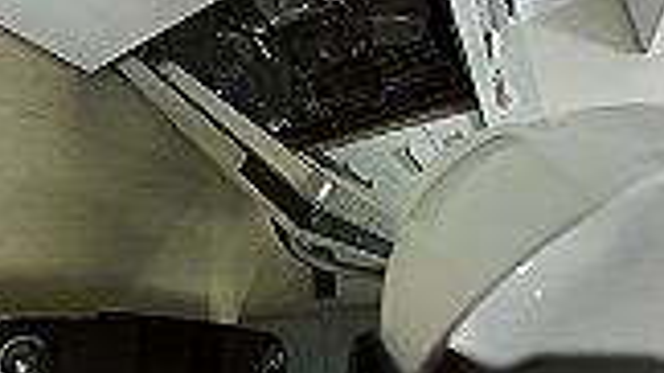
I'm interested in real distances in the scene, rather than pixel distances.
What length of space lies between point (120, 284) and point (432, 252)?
927 mm

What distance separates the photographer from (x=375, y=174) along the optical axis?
1.471 meters

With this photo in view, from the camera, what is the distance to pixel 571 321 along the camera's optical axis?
200mm

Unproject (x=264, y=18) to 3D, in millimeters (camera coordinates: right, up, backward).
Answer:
(-251, 625, -1386)

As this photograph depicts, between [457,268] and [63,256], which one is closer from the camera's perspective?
[457,268]

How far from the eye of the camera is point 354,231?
55.9 centimetres

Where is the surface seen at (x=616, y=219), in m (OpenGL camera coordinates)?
(0.146, -0.017, -0.191)

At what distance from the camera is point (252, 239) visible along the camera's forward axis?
4.459ft

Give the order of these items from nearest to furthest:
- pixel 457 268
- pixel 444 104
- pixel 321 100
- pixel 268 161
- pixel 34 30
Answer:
pixel 457 268 < pixel 268 161 < pixel 34 30 < pixel 444 104 < pixel 321 100

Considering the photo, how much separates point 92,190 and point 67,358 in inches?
19.10

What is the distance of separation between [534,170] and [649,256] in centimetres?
8.7

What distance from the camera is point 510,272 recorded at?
146 mm

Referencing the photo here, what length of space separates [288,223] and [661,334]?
37.2cm

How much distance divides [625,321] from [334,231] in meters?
0.354

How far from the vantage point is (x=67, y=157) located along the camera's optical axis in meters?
0.857

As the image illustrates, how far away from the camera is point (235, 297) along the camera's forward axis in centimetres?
121.6

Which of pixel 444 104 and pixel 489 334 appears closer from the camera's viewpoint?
pixel 489 334

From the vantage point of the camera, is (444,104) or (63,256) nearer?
(63,256)

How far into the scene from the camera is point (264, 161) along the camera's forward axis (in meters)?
0.520

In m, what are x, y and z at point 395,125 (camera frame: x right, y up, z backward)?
(0.194, 0.188, -1.139)

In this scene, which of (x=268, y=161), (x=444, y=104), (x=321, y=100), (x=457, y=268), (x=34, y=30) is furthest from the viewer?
(x=321, y=100)

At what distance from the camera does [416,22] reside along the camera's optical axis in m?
0.919

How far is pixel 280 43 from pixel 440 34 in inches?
26.94
